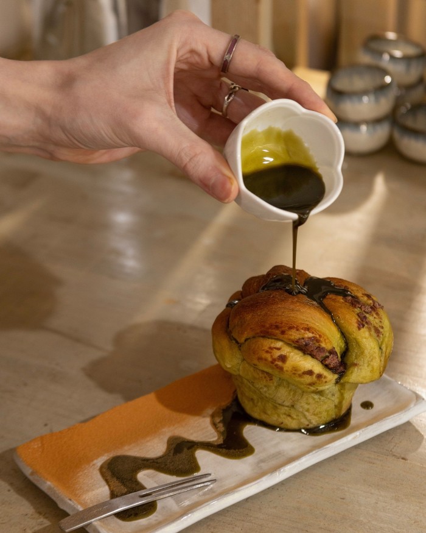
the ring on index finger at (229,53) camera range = 56.2cm.
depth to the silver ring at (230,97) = 60.3cm.
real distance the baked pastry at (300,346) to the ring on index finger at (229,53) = 16.5cm.
